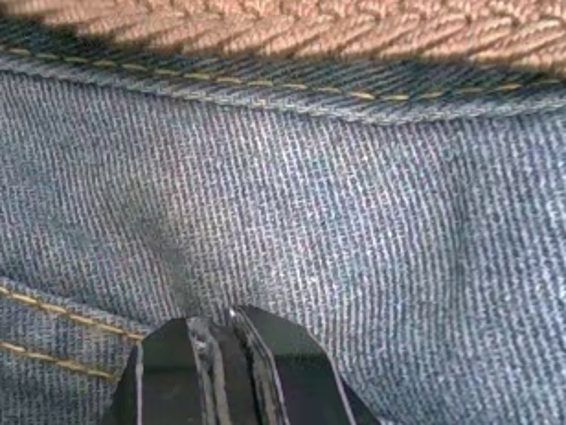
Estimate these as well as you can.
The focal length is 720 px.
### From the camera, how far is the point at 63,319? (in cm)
9.6 cm

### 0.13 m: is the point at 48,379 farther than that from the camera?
no

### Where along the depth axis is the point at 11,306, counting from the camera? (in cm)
9.5 cm

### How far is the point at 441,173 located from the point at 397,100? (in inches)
0.5 in

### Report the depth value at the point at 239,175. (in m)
0.102 m

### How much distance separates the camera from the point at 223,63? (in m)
0.104 m

